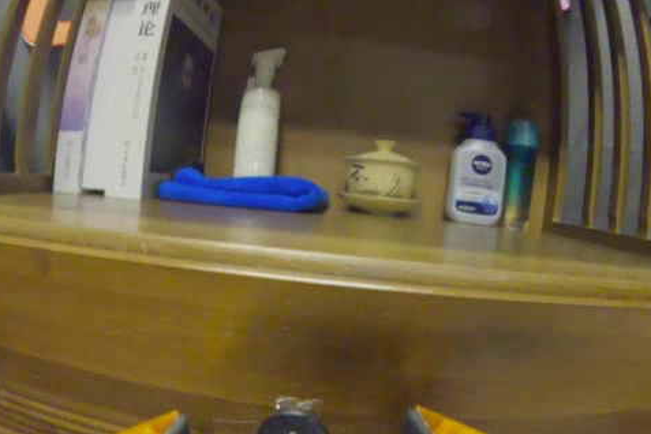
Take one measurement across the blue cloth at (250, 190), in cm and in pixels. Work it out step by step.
True size ≈ 14.1 cm
Edges: (162, 183), (326, 197)
Apparent size = sqrt((326 - 162)^2 + (197 - 183)^2) = 165 px
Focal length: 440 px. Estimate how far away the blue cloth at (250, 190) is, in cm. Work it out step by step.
Depth = focal length * true size / apparent size = 440 * 14.1 / 165 = 37.6 cm
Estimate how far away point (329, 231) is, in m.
0.24
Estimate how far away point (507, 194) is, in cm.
47.5
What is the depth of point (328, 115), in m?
0.49
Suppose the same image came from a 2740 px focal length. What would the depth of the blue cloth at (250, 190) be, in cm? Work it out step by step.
Depth = focal length * true size / apparent size = 2740 * 14.1 / 165 = 234.1 cm
